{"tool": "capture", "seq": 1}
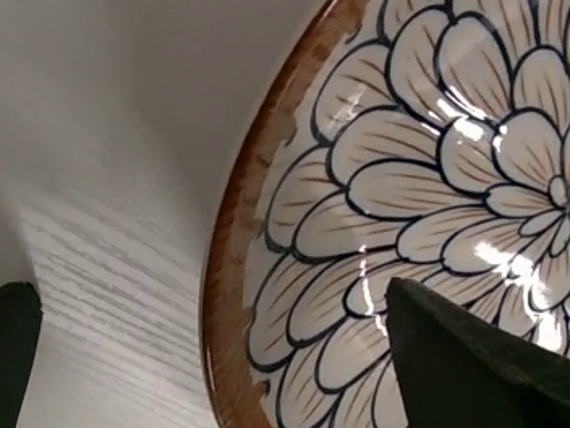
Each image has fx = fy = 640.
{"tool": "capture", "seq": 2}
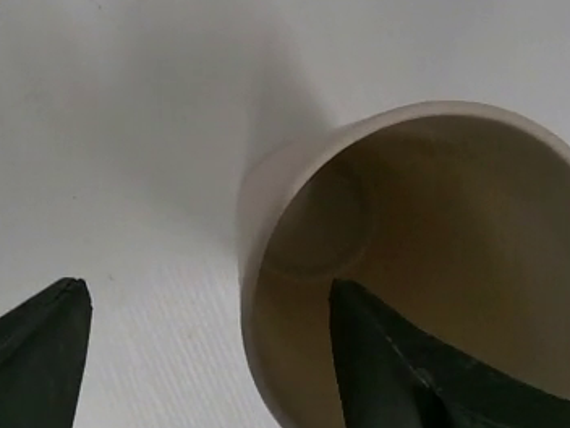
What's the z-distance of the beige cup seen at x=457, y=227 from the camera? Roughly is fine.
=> ~20cm
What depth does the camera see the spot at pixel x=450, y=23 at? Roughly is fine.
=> ~26cm
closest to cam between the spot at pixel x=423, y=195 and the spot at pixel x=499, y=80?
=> The spot at pixel x=423, y=195
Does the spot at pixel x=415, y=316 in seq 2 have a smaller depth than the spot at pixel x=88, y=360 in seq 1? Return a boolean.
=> False
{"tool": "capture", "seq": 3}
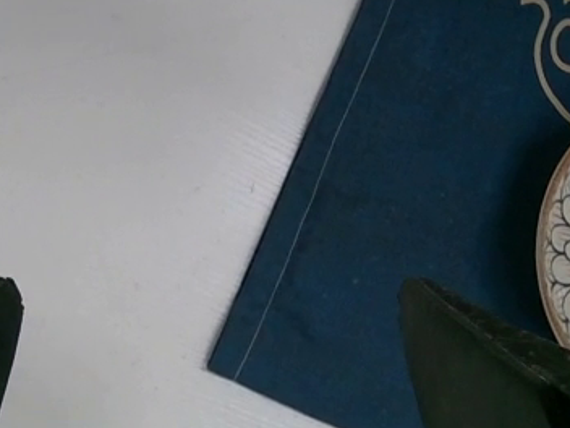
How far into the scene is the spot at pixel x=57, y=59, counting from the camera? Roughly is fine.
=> ~37cm
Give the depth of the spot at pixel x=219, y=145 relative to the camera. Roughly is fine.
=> ~39cm
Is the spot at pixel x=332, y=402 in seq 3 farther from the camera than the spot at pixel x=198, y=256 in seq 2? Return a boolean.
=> True
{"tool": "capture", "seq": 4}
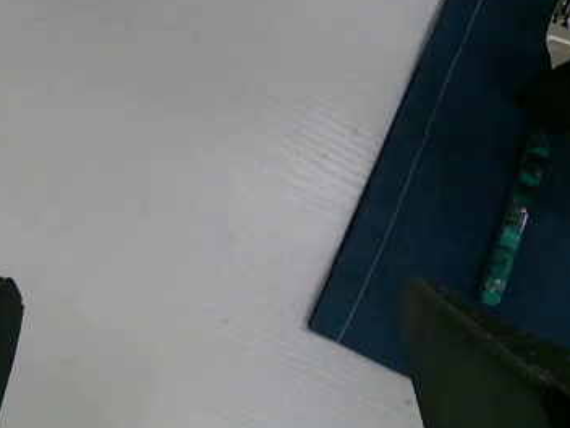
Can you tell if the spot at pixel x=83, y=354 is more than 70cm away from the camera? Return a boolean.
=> False
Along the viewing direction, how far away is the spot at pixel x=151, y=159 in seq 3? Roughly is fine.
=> ~38cm
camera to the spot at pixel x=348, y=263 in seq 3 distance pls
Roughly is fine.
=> ~40cm
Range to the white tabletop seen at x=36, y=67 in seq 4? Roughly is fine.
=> ~33cm
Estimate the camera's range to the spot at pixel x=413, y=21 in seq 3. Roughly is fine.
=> ~42cm
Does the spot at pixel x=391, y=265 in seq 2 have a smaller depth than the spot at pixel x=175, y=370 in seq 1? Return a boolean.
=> False
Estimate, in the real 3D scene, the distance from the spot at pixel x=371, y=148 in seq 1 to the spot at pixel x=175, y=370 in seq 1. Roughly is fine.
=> ~8cm
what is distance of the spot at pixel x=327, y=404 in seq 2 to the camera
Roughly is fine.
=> ~16cm
